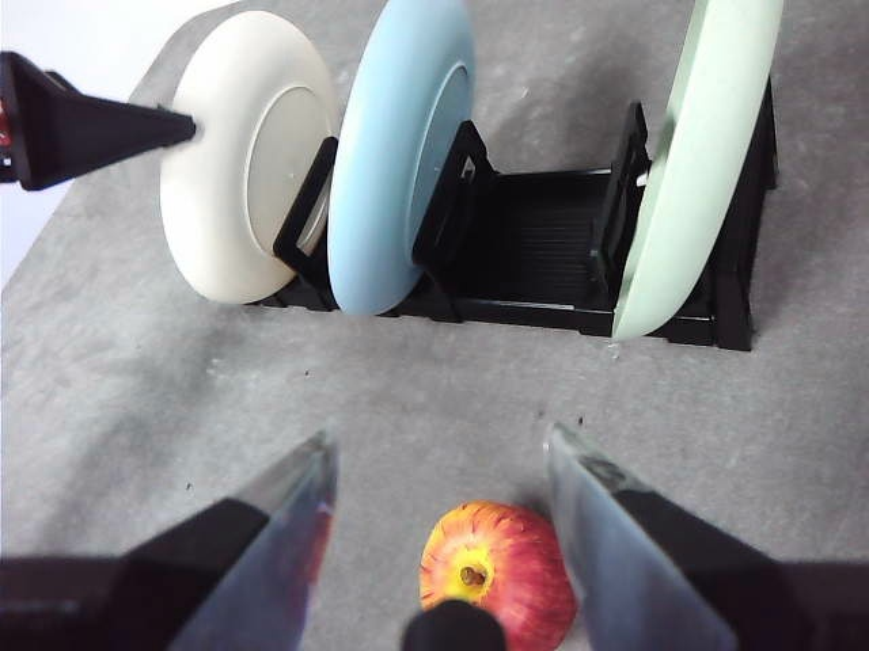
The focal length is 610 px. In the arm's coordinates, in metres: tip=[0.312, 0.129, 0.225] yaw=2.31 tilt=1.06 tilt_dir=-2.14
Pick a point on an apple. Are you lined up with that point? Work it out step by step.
Apple: at (493, 555)
Spot straight below the gripper: (627, 623)
Error right in the picture ≈ -0.043 m
Error up in the picture ≈ 0.019 m
Picture right, in the arm's axes = (cos(yaw), sin(yaw)) = (cos(2.31), sin(2.31)) = (-0.674, 0.739)
Picture up, in the arm's axes = (-sin(yaw), cos(yaw)) = (-0.739, -0.674)
Move = error right × picture right + error up × picture up = -0.043 × (-0.674, 0.739) + 0.019 × (-0.739, -0.674) = (0.015, -0.045) m
New position = tip + move = (0.312, 0.129) + (0.015, -0.045) = (0.327, 0.084) m
Distance to move = √(0.015² + (-0.045)²) = 0.047 m
Lined up (within 0.02 m)? 0.047 ≥ 0.02, so no
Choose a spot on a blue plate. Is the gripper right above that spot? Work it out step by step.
Blue plate: at (412, 98)
Spot straight below the gripper: (627, 623)
Error right in the picture ≈ -0.035 m
Error up in the picture ≈ 0.200 m
Picture right, in the arm's axes = (cos(yaw), sin(yaw)) = (cos(2.31), sin(2.31)) = (-0.674, 0.739)
Picture up, in the arm's axes = (-sin(yaw), cos(yaw)) = (-0.739, -0.674)
Move = error right × picture right + error up × picture up = -0.035 × (-0.674, 0.739) + 0.200 × (-0.739, -0.674) = (-0.124, -0.161) m
New position = tip + move = (0.312, 0.129) + (-0.124, -0.161) = (0.188, -0.032) m
Distance to move = √((-0.124)² + (-0.161)²) = 0.203 m
Lined up (within 0.02 m)? 0.203 ≥ 0.02, so no
